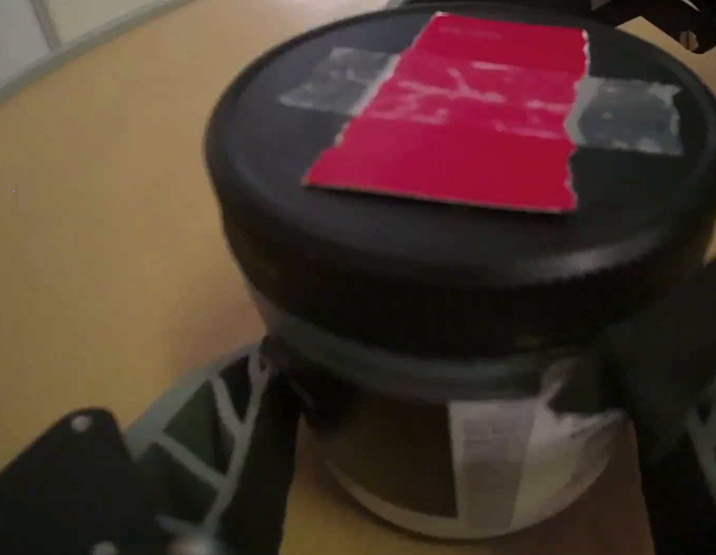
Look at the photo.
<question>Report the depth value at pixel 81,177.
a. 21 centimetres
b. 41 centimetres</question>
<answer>a. 21 centimetres</answer>
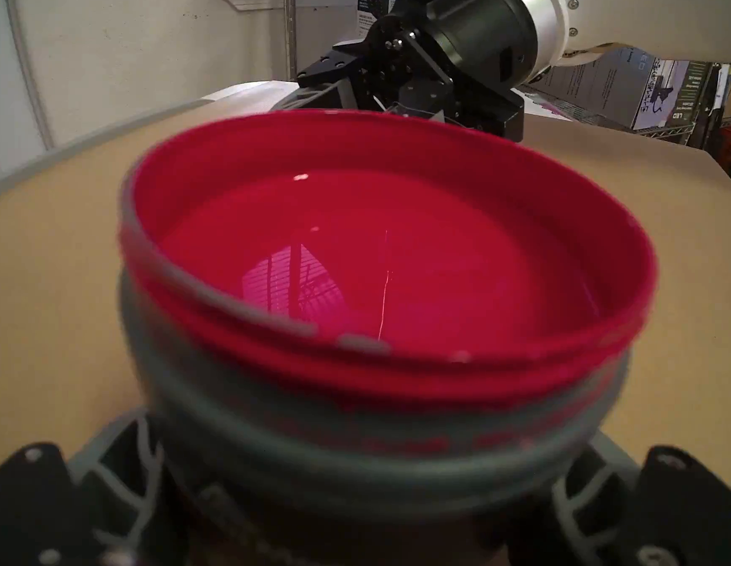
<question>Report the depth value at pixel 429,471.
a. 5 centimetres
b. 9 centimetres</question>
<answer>a. 5 centimetres</answer>
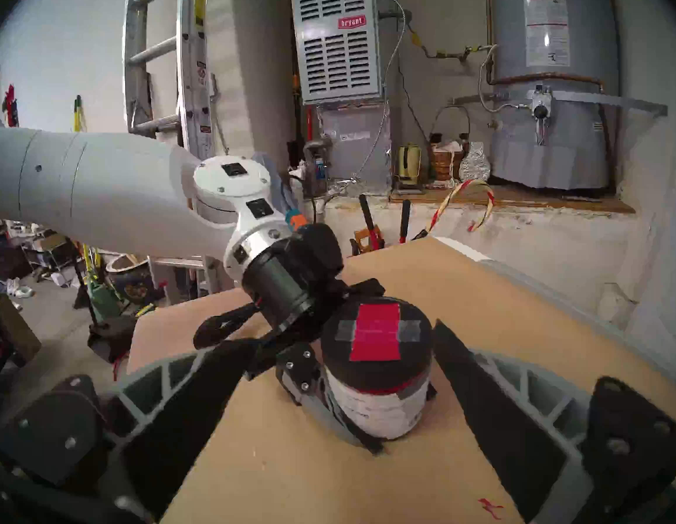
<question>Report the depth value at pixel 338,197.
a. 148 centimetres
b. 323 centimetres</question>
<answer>a. 148 centimetres</answer>
